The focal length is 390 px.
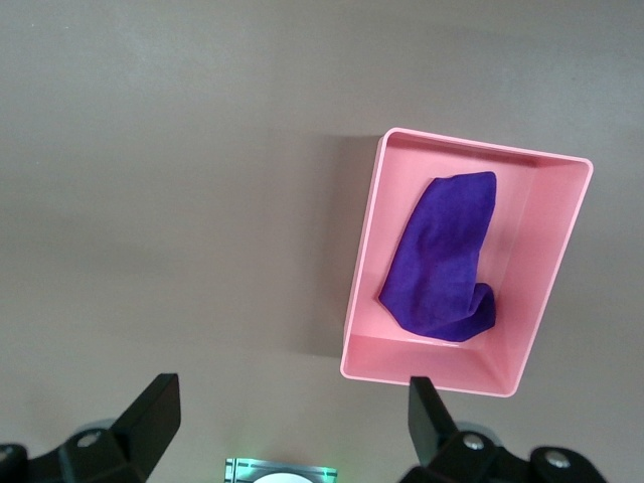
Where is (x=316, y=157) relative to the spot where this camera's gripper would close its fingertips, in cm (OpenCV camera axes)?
(0.0, -17.5, 36.1)

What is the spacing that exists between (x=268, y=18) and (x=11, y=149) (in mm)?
386

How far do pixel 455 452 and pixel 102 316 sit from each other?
621 millimetres

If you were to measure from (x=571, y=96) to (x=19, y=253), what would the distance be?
2.610 ft

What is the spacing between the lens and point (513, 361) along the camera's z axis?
52.3cm

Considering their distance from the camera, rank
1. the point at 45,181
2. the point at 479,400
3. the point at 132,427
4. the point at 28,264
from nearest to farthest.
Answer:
the point at 132,427 < the point at 45,181 < the point at 28,264 < the point at 479,400

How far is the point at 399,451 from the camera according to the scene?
0.669 m

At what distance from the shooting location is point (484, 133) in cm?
51.6

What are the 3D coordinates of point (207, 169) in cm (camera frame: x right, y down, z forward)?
(-15.9, -10.0, 52.8)

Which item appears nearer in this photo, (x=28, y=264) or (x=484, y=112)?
(x=484, y=112)

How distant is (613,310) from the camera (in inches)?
23.27

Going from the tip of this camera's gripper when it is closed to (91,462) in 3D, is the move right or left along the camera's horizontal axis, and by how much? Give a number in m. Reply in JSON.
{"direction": "left", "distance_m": 0.048}

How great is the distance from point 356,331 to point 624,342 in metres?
0.423

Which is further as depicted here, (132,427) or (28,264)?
(28,264)

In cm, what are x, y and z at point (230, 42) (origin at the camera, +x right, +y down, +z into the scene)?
(-11.7, -25.1, 48.4)

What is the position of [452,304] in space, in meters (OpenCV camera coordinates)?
(0.179, 0.086, 0.545)

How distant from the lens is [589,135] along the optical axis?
516mm

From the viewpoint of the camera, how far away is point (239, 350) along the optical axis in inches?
24.03

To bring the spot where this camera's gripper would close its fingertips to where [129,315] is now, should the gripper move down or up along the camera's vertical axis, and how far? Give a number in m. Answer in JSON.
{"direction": "down", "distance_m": 0.051}

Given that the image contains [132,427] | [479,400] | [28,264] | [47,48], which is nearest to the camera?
[132,427]

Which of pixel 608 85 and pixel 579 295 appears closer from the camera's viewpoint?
pixel 608 85

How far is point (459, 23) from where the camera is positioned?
1.569 feet

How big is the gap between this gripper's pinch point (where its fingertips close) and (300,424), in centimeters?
54.6

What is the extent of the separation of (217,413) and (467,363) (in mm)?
409

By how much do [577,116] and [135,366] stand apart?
2.434ft

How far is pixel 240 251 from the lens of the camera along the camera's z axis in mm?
562

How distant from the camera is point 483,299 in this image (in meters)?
0.569
